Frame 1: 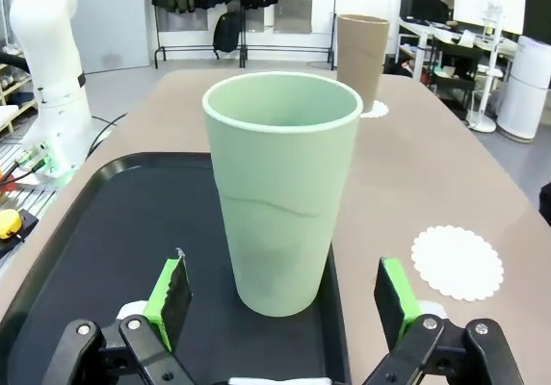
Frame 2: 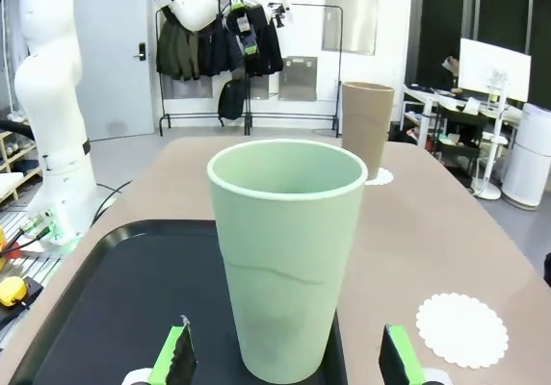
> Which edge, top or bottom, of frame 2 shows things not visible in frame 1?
top
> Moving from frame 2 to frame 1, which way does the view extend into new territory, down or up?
down
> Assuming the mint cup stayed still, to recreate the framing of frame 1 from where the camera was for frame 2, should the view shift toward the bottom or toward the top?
toward the bottom
